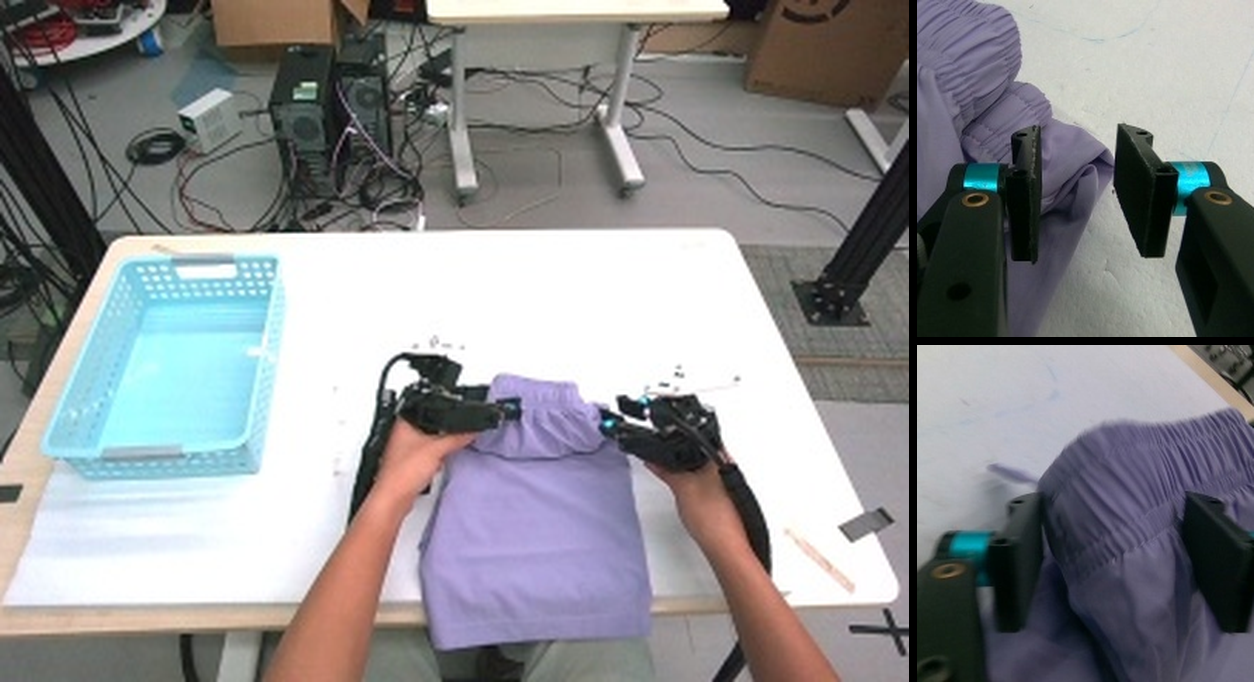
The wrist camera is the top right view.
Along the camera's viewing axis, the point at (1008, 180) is 0.076 m out.
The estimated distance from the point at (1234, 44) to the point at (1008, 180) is 0.195 m.
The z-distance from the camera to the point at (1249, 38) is 0.213 m.
